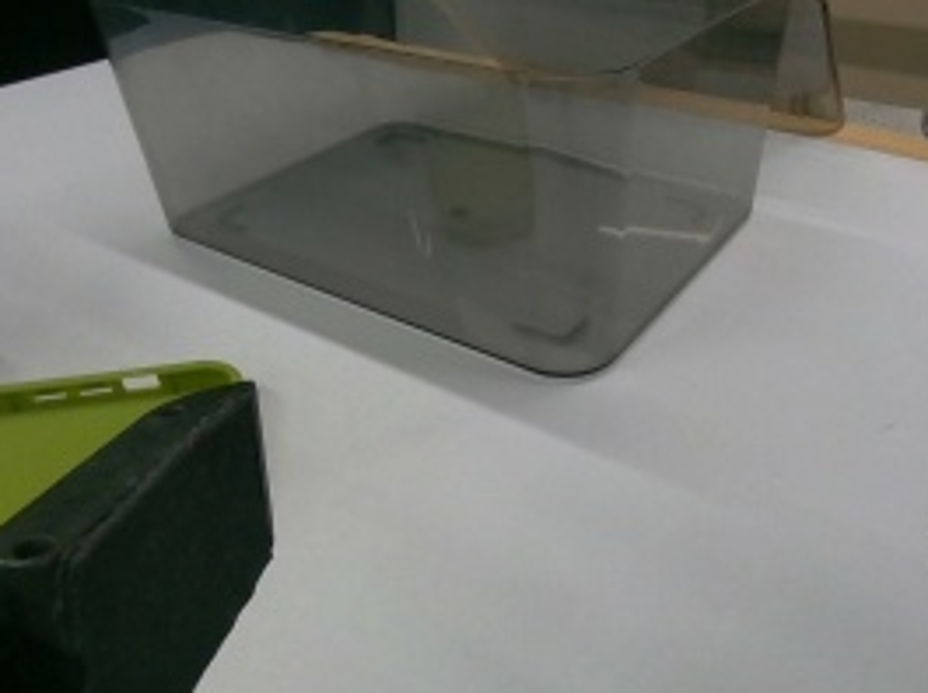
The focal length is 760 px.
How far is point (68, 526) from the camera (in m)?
0.062
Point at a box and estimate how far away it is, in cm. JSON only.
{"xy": [453, 124], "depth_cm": 21.5}
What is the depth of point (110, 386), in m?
0.239
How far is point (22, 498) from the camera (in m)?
0.208
